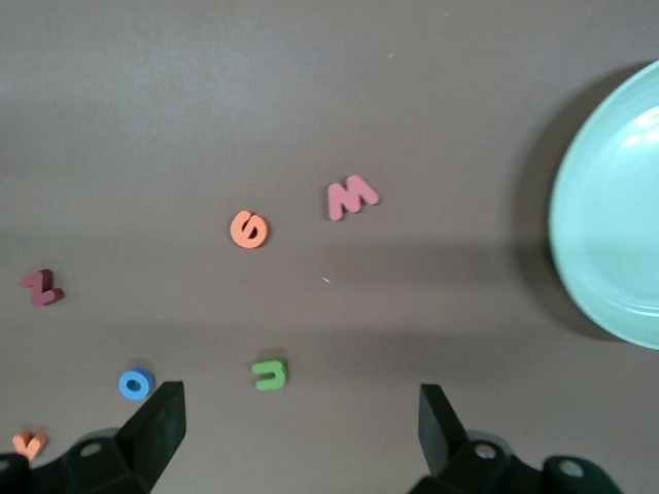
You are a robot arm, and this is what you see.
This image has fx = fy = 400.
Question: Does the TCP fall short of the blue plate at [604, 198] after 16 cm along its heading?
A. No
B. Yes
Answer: A.

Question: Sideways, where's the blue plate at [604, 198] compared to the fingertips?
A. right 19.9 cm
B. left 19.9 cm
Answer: A.

